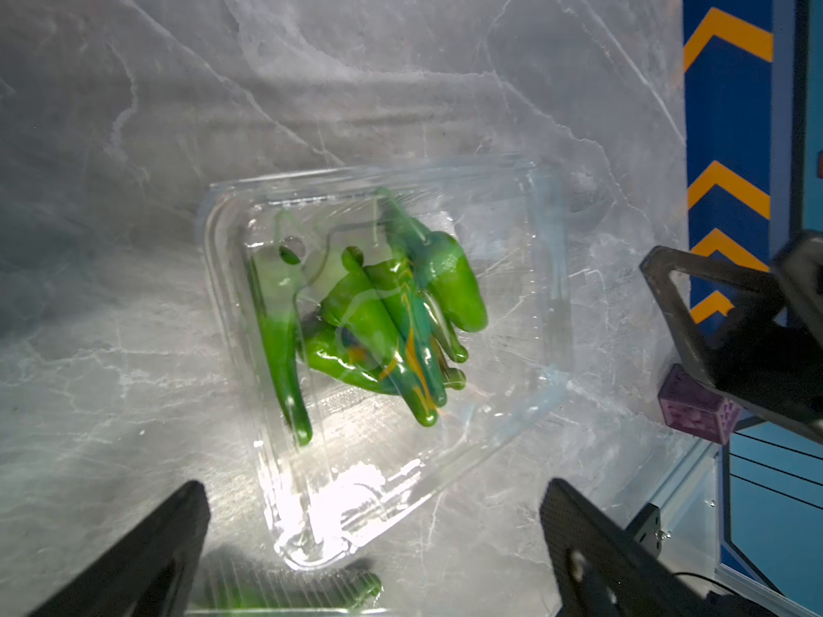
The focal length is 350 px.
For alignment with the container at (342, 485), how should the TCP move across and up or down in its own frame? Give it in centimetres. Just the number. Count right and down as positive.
[-2.2, 9.6]
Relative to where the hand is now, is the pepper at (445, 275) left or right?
right
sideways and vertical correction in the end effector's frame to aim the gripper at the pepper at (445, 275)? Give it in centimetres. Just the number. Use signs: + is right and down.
[2.9, -3.0]
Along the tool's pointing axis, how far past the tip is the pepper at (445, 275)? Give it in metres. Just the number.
0.078
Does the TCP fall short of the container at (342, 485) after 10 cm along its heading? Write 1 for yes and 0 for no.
0
